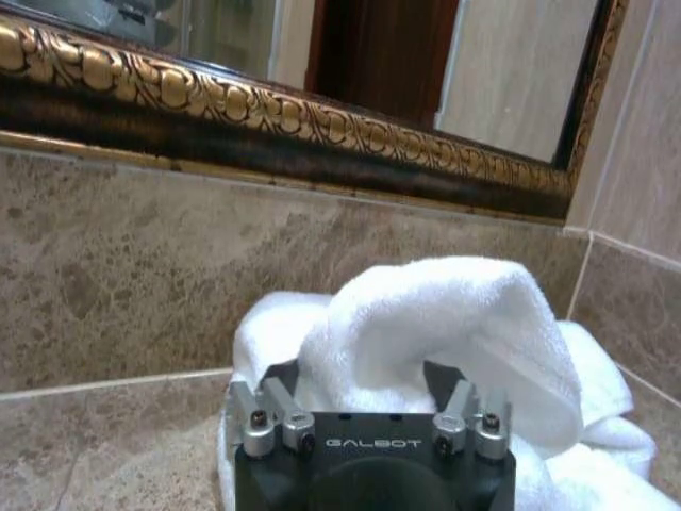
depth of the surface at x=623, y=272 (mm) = 440
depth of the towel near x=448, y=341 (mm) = 172
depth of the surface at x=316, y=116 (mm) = 243
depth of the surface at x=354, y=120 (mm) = 258
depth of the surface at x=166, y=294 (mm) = 229
